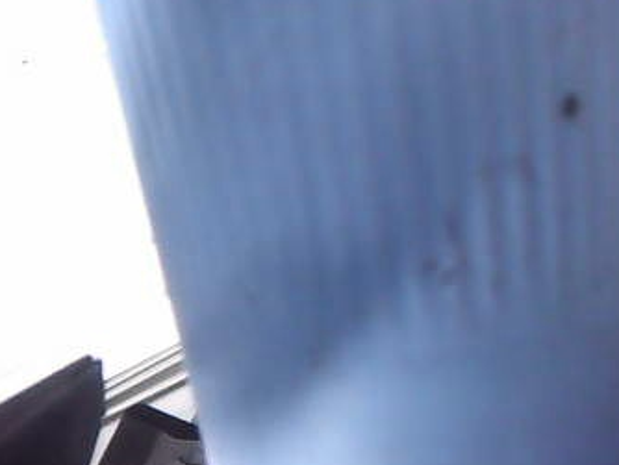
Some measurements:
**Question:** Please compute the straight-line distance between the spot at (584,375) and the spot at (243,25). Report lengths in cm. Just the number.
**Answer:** 5.2

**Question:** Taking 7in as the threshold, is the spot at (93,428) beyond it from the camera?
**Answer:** no

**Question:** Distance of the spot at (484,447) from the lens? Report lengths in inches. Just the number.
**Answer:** 3.5

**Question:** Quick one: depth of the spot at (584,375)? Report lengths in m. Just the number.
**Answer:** 0.090

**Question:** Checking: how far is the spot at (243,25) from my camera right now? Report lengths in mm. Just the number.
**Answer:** 76

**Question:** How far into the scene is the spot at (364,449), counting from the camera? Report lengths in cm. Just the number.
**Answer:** 9.2

